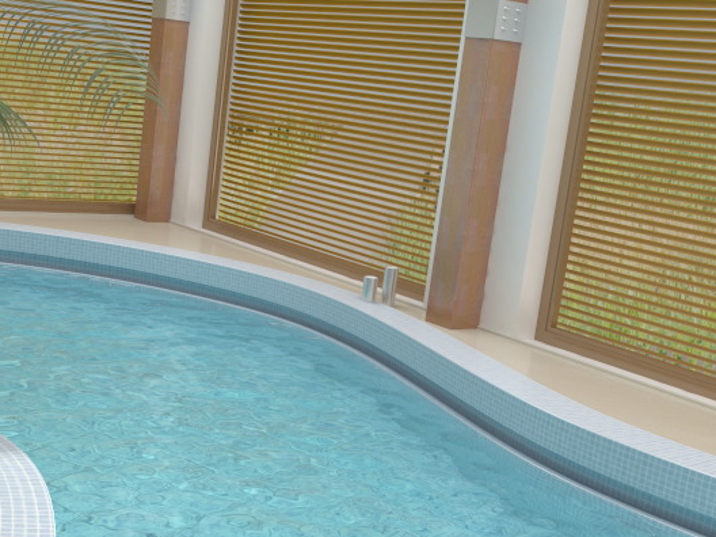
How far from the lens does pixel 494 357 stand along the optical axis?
28.0ft

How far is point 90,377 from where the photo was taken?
7597 mm

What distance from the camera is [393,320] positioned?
8.99 meters

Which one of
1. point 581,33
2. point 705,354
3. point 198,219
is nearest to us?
point 581,33

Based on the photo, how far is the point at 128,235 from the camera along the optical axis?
1204 cm

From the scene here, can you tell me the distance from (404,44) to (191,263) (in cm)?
274

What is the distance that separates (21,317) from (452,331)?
3294mm

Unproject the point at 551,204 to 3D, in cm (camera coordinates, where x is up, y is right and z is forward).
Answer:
(48, 143, 917)

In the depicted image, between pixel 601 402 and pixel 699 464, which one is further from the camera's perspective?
pixel 601 402

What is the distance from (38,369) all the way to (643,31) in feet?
16.0

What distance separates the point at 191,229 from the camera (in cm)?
1293

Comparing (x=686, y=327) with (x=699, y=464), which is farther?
(x=686, y=327)

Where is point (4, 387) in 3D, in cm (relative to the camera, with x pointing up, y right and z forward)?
(-72, -214, 713)

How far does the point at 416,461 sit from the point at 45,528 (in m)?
2.90

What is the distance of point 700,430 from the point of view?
7.28 m

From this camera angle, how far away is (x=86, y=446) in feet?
20.5

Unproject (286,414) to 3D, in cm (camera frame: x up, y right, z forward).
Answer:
(-90, -44, 737)

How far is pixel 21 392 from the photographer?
278 inches

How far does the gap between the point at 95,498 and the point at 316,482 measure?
3.98 feet

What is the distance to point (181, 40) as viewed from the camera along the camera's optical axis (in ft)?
42.6

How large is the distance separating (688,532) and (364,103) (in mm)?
6177

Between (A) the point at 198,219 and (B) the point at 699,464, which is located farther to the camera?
(A) the point at 198,219

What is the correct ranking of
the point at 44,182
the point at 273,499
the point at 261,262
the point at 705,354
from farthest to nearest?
the point at 44,182 → the point at 705,354 → the point at 261,262 → the point at 273,499
